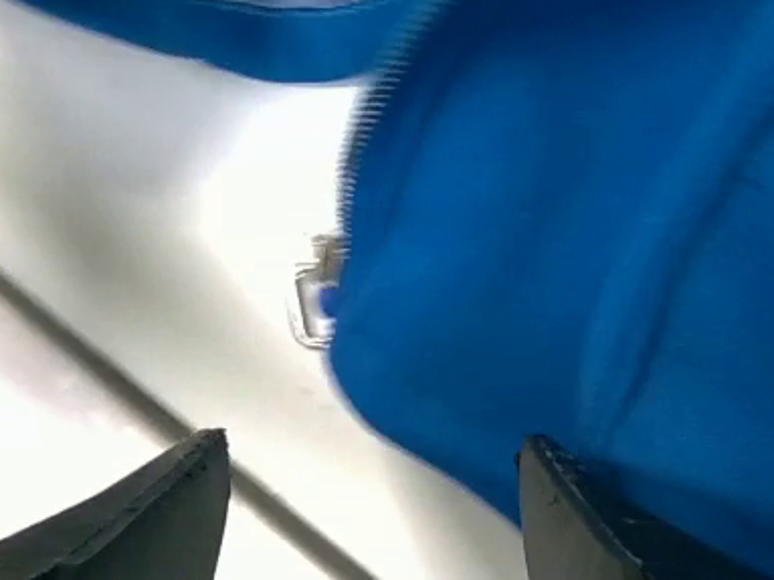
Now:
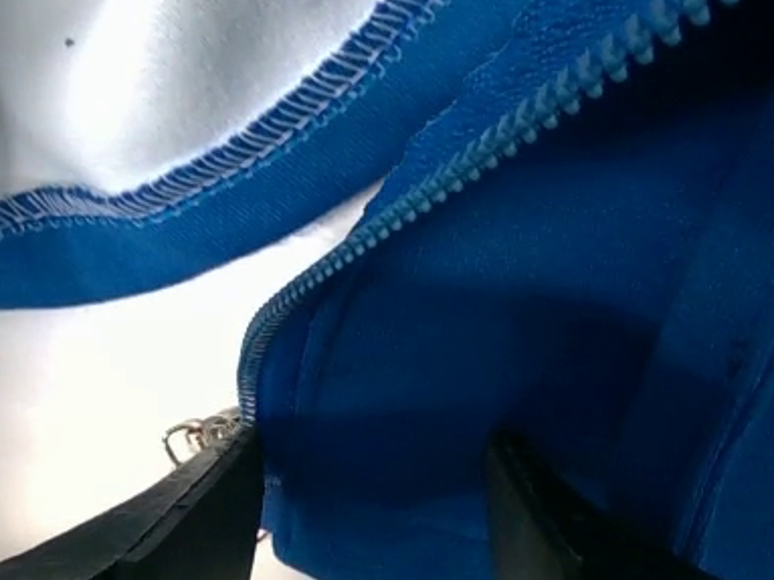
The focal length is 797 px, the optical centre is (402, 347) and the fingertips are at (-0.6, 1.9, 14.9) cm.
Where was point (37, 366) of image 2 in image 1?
[236, 129]
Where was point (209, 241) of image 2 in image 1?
[366, 47]
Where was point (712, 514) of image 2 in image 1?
[654, 374]
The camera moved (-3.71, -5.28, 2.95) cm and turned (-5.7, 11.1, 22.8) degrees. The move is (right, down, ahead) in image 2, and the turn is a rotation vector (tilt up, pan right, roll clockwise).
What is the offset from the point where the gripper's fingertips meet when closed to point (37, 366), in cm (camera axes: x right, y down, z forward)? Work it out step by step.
In image 1: (236, 129)
Lens distortion: small
Corrected for the turn = (236, 129) rotated by (5.7, -11.1, -22.8) degrees = (-36, 147)
Shift in y = 147 - 366 = -219 px
Pixels from centre = 147 - 347 = -200 px
Depth = (focal length · move down - pixels from centre · move ahead) / shift = (797 · (-5.28) - (-200) · 2.95) / (-219) = (-4208.16 - (-590)) / (-219) = -3618.16 / (-219) = 16.5 cm
Right of the camera = (x - centre x) · depth / focal length = (37 - 402) · 16.5 / 797 = -7.6 cm
Down from the camera = (y - centre y) · depth / focal length = (366 - 347) · 16.5 / 797 = 0.4 cm
From the fingertips = (right, down, depth) - fingertips = (-7.6, 0.4, 16.5) - (-0.6, 1.9, 14.9) = (-7.0, -1.5, 1.6) cm
Between the fingers? no
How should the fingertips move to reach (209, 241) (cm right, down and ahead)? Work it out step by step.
In image 1: (366, 47)
Lens distortion: small
Corrected for the turn = (366, 47) rotated by (5.7, -11.1, -22.8) degrees = (65, 12)
Shift in y = 12 - 241 = -229 px
Pixels from centre = 12 - 347 = -335 px
Depth = (focal length · move down - pixels from centre · move ahead) / shift = (797 · (-5.28) - (-335) · 2.95) / (-229) = (-4208.16 - (-988.25)) / (-229) = -3219.91 / (-229) = 14.1 cm
Right of the camera = (x - centre x) · depth / focal length = (209 - 402) · 14.1 / 797 = -3.4 cm
Down from the camera = (y - centre y) · depth / focal length = (241 - 347) · 14.1 / 797 = -1.9 cm
From the fingertips = (right, down, depth) - fingertips = (-3.4, -1.9, 14.1) - (-0.6, 1.9, 14.9) = (-2.8, -3.8, -0.8) cm
Between the fingers? no
